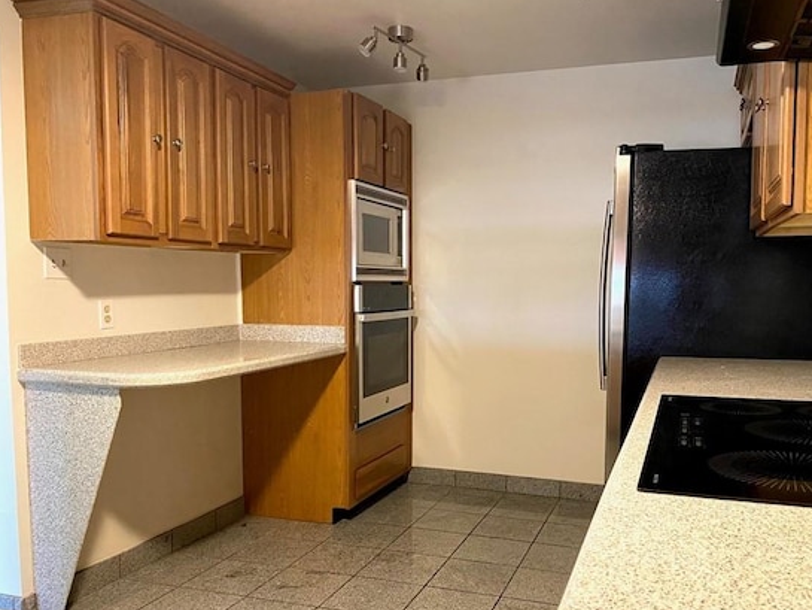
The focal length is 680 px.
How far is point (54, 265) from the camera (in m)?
2.426
